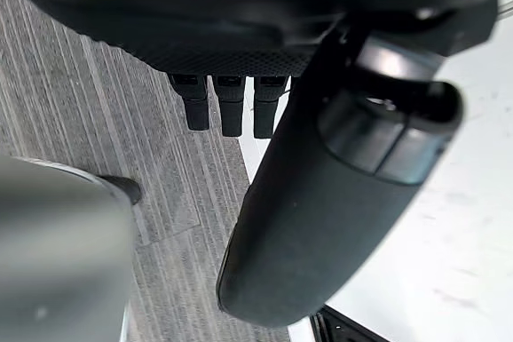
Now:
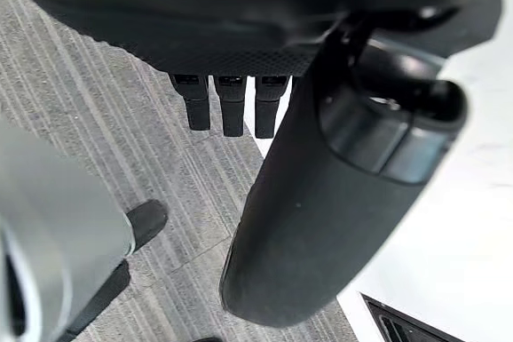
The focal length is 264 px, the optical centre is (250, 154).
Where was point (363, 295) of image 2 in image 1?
hidden
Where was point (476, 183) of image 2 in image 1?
[413, 215]
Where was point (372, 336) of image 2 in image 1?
[304, 330]
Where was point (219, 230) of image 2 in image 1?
[191, 217]
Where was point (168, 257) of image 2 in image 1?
[139, 233]
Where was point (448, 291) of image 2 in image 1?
[376, 295]
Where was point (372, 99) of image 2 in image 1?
on the gripper
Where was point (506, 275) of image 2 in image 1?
[420, 287]
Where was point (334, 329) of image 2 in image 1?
hidden
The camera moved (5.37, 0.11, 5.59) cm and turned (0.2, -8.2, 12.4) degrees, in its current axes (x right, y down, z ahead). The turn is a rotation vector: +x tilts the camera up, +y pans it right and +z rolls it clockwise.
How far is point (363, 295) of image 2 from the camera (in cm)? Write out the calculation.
In image 1: hidden, so can't triangulate
Depth by eye ≈ 50.7 cm
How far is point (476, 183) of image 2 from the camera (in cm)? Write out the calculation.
In image 1: (413, 215)
Lens distortion: small
Corrected for the turn = (413, 215) rotated by (-0.2, 8.2, -12.4) degrees = (482, 178)
Disparity in x = 482 - 476 = 6 px, too small to triangulate
Depth by eye ≈ 22.8 cm
